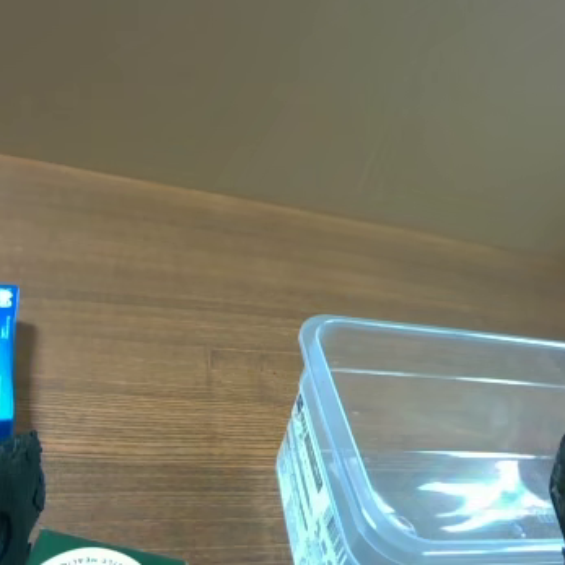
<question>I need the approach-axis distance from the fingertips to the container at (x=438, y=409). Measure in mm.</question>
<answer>195 mm along the approach axis.</answer>
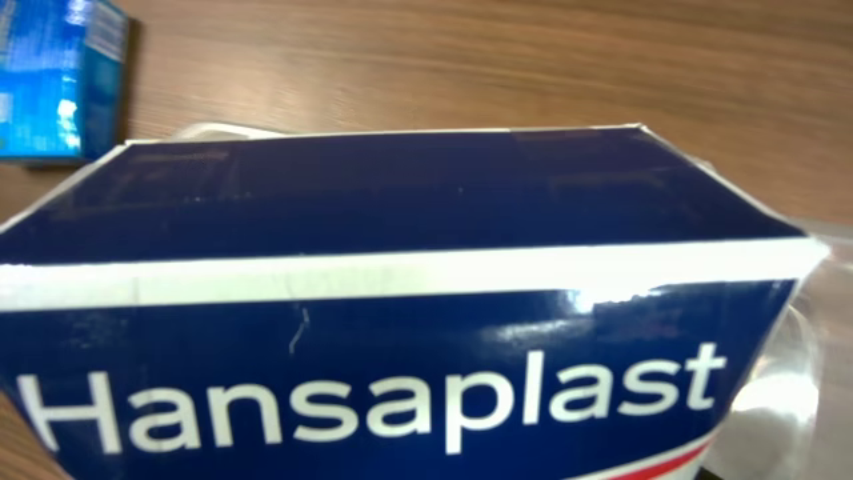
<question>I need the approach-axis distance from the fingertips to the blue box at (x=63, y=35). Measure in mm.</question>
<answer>235 mm along the approach axis.</answer>
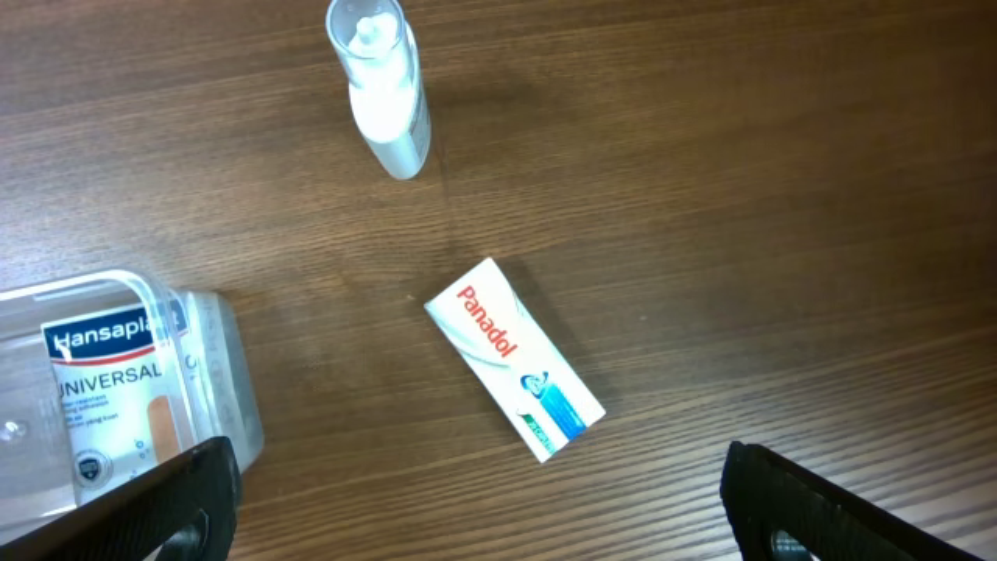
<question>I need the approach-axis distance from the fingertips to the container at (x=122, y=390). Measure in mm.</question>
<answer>146 mm along the approach axis.</answer>
